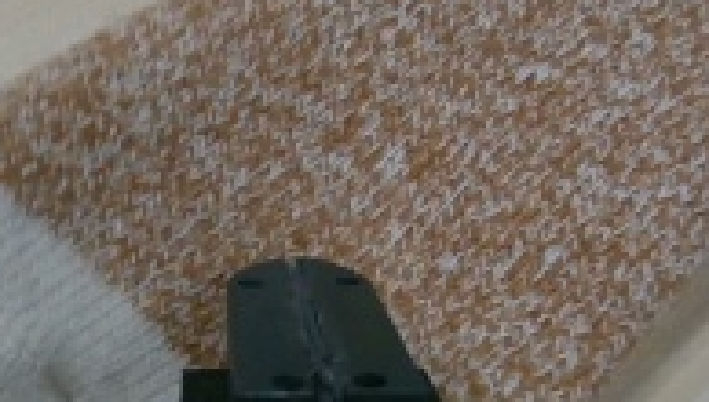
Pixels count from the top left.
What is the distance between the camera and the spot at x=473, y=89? approximately 0.144 m
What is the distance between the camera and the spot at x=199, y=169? approximately 0.118 m
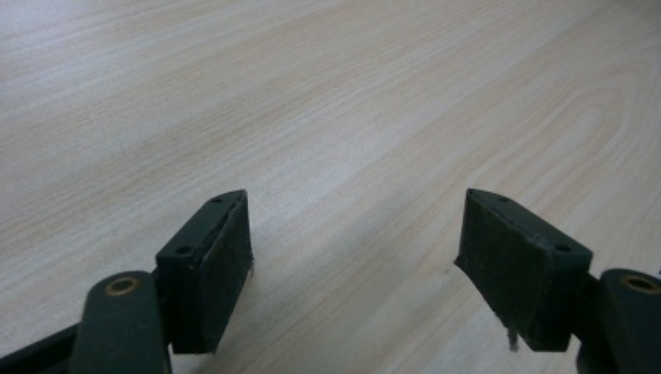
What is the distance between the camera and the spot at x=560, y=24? approximately 0.217 m
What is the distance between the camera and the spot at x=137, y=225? approximately 0.104 m
